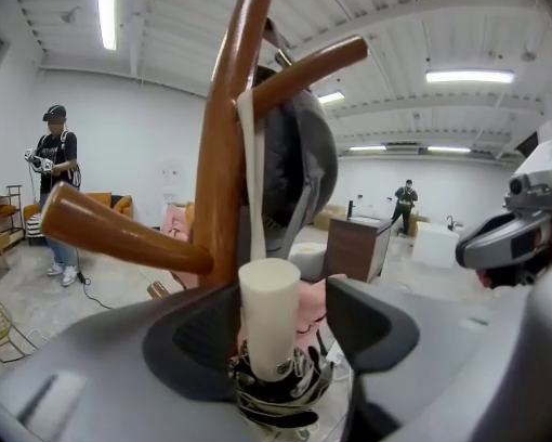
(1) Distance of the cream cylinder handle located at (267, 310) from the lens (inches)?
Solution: 3.3 inches.
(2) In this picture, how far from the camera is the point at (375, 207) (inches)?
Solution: 183.8 inches.
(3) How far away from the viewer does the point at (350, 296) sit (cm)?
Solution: 6.9 centimeters.
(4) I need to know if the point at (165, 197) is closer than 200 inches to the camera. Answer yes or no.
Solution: Yes.
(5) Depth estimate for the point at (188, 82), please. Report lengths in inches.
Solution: 82.8 inches.
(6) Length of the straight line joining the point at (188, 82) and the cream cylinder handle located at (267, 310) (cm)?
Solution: 356.7 centimeters.
